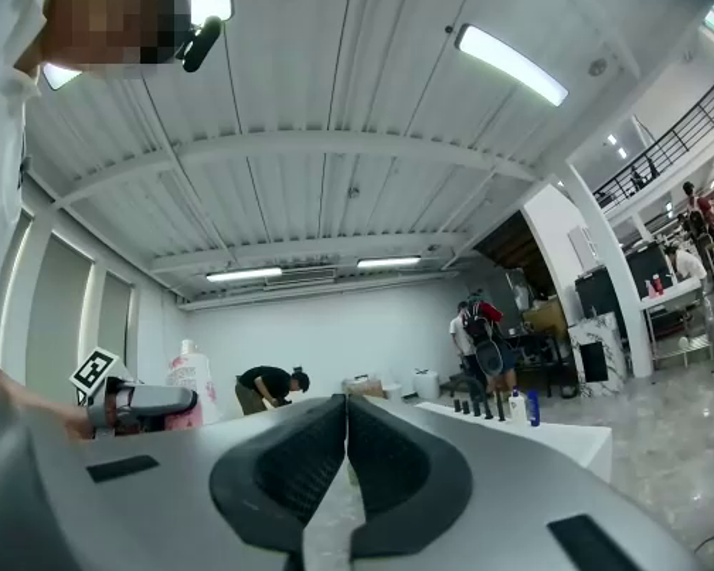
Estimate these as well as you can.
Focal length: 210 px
Estimate depth: point (489, 123). Give it in feet. Round it. Answer in JSON.
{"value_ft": 6}
Which one is farther, camera-wise: point (442, 166) or point (259, 167)? Answer in JSON.
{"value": "point (442, 166)"}
What is the distance between the camera and point (380, 337)? Give it in feet. Round it. Answer in JSON.
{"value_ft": 15}
I'm checking: point (200, 411) further than 1 ft from the camera? Answer in JSON.
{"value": false}
Say the depth of point (420, 384). Give it in feet. Round it. Answer in JSON.
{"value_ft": 13}
Would you say point (162, 393) sits under 1 ft away from the camera? Answer in JSON.
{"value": true}
distance point (489, 123) and point (200, 411)
Give it in feet. Round it. Answer in JSON.
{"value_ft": 9}
